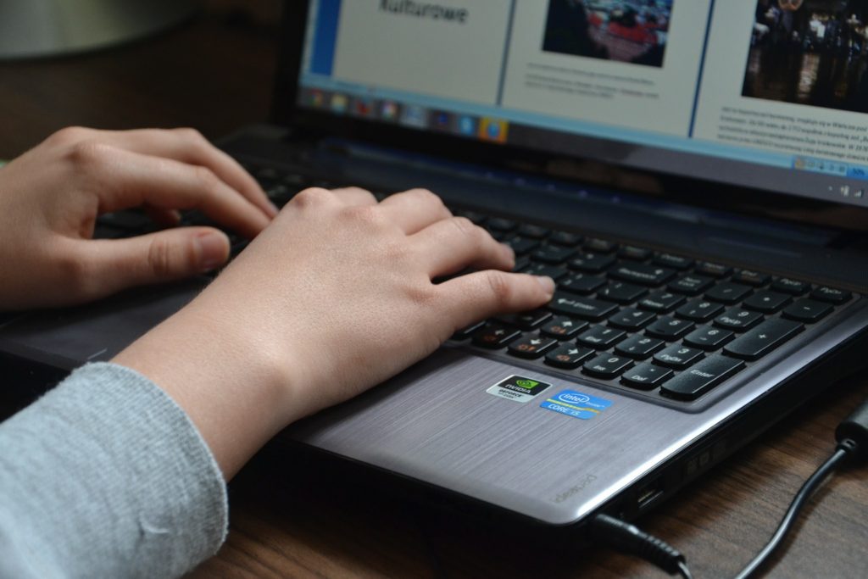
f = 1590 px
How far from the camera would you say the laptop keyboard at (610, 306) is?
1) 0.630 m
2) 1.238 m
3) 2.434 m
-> 1)
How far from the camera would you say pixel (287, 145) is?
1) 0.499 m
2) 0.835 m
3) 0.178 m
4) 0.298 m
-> 2)
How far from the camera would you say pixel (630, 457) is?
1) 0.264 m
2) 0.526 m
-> 2)
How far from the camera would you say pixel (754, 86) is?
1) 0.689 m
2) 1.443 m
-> 1)
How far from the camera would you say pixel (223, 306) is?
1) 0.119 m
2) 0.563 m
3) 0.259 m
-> 2)
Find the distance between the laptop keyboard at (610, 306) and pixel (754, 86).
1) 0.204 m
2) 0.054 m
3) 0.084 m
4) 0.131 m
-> 4)
